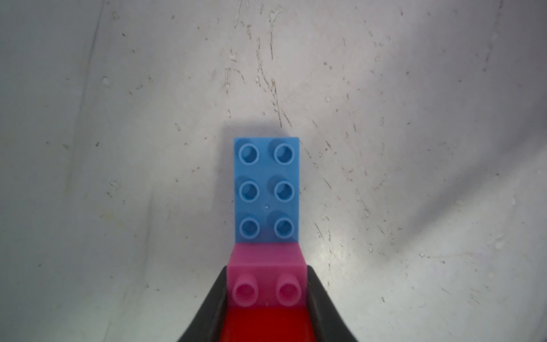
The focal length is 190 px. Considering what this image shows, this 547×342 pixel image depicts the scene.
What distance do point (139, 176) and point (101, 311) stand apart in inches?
3.18

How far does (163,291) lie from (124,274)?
0.98 inches

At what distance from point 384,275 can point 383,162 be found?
6.3 cm

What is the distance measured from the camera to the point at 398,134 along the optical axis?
108 mm

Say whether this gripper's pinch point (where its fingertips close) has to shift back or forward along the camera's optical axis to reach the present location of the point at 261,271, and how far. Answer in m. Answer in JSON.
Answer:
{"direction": "back", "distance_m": 0.018}

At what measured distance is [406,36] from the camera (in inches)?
4.10

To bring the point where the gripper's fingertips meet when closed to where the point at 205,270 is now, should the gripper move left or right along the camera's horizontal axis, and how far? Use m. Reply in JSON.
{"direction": "left", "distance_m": 0.037}

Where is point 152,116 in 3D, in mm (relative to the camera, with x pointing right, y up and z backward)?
(-64, 27, -106)

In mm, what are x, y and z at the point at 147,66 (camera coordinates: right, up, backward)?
(-66, 52, -104)

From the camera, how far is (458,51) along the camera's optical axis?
10.5 cm

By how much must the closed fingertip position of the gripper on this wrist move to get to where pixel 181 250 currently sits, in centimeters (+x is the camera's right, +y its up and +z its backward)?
(-5.1, 0.6, -1.6)

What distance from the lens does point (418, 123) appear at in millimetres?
108

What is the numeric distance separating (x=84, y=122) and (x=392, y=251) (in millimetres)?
188

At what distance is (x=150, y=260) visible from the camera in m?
0.112

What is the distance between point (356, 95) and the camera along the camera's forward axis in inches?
4.18

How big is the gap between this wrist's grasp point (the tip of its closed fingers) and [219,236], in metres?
0.036

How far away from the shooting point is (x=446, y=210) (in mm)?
112

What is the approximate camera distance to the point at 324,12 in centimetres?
10.3

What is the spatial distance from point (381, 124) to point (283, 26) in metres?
0.074

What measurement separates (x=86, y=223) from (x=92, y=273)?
0.092 ft

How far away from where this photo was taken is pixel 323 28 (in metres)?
0.103

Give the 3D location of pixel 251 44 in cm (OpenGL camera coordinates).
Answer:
(-0.9, 6.3, -10.4)
